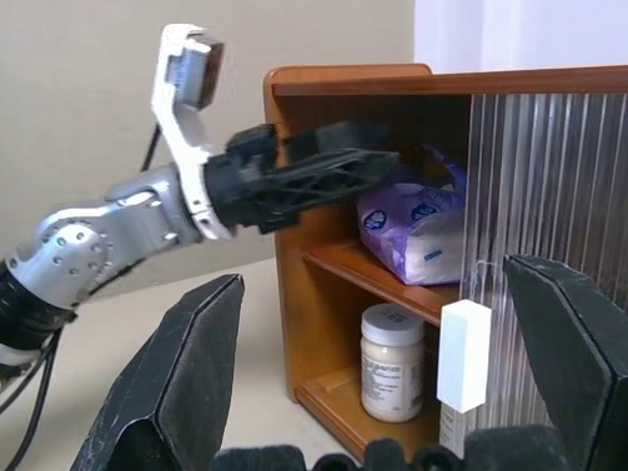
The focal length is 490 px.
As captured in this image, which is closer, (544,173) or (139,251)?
(544,173)

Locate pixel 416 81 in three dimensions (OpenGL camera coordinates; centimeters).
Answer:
(5.5, 8.3, -26.7)

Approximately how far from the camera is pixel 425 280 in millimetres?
333

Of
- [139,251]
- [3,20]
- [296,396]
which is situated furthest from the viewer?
[3,20]

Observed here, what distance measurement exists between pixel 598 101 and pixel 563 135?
0.064 feet

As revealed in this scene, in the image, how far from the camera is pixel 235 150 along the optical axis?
284 millimetres

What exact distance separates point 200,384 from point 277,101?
0.327m

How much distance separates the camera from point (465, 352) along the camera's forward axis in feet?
0.831

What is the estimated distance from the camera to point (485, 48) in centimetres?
81.1

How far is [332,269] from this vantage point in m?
0.398

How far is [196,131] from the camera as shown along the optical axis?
29.9 cm

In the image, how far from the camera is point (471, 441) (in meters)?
0.062

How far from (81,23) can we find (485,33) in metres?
0.622

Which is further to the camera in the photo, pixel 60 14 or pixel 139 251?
pixel 60 14

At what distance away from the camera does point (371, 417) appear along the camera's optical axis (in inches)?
16.13

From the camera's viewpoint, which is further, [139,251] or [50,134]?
[50,134]

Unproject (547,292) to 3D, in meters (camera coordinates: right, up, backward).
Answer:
(0.042, -0.010, -0.087)

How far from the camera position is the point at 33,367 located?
31.3 centimetres

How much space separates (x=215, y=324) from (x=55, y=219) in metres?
0.229

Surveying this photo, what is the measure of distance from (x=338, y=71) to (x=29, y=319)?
0.282 m

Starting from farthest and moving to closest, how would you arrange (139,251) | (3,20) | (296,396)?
(3,20), (296,396), (139,251)

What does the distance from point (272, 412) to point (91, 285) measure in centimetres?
22.7

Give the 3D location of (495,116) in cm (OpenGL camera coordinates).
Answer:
(8.9, 5.8, -24.3)
